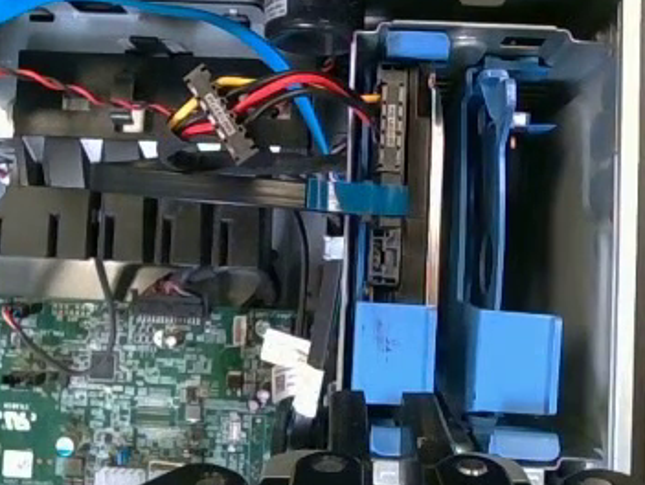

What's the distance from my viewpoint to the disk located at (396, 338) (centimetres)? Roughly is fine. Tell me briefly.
It's roughly 19 centimetres from the lens.
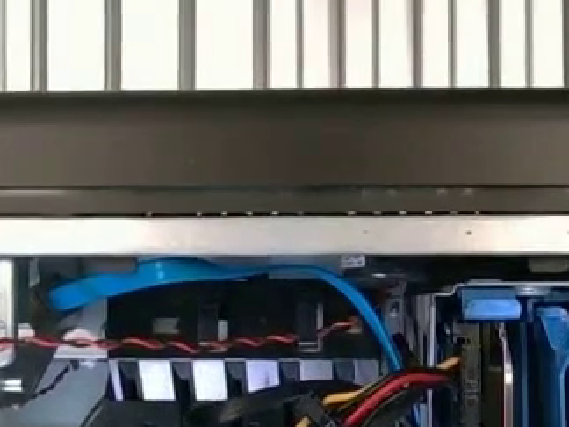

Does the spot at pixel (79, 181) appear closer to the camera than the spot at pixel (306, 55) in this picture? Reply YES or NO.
YES
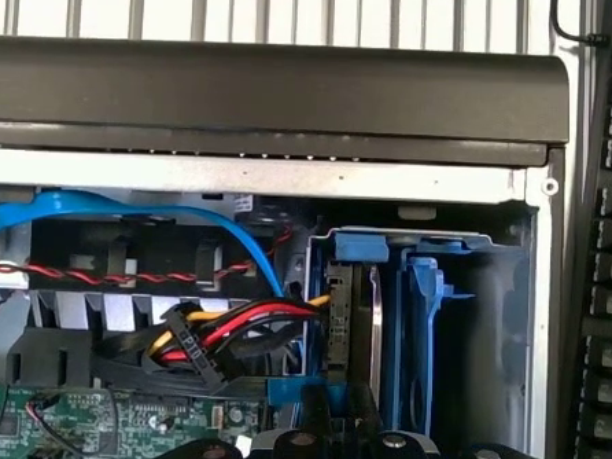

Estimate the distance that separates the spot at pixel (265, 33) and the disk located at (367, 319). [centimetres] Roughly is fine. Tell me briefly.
About 23 centimetres.
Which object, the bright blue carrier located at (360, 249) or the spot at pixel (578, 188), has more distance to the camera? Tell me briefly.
the spot at pixel (578, 188)
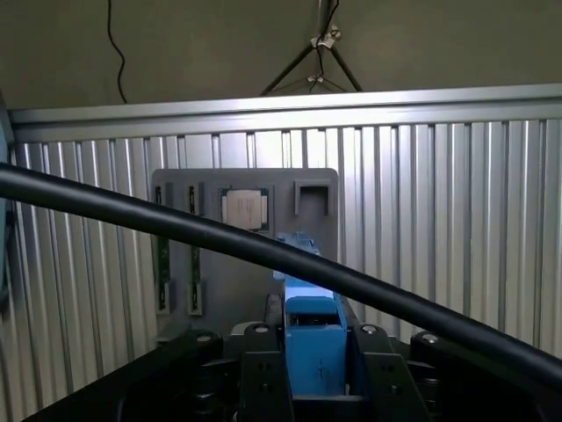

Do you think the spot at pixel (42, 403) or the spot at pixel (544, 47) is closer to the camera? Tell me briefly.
The closer one is the spot at pixel (42, 403).
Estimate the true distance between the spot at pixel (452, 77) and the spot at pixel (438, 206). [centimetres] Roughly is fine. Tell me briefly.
Close to 100 centimetres.
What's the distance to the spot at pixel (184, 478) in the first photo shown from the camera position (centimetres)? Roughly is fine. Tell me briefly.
Maybe 10 centimetres.
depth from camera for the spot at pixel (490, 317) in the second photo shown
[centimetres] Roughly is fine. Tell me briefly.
That's 20 centimetres.
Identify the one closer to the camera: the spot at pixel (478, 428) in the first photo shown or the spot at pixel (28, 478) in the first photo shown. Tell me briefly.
Pretty sure it's the spot at pixel (478, 428) in the first photo shown.
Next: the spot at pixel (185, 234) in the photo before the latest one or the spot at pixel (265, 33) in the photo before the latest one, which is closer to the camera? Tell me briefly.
the spot at pixel (185, 234) in the photo before the latest one
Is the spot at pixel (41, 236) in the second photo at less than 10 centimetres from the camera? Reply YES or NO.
NO
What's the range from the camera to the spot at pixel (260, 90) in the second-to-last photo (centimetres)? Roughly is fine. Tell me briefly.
Roughly 16 centimetres.
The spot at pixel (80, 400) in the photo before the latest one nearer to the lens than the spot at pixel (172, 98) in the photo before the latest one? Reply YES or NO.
NO
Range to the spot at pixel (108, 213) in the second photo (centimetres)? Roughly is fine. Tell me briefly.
I'd estimate 20 centimetres.
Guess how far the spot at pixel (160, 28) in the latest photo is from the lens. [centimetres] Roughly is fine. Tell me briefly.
Maybe 119 centimetres.
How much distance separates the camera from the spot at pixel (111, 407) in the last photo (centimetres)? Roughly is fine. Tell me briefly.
It's about 7 centimetres away.
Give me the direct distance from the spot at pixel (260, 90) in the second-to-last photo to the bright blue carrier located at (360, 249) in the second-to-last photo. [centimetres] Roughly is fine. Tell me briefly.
It's about 6 centimetres.
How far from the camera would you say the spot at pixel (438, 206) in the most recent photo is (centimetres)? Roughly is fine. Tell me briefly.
The camera is 38 centimetres from the spot at pixel (438, 206) in the most recent photo.
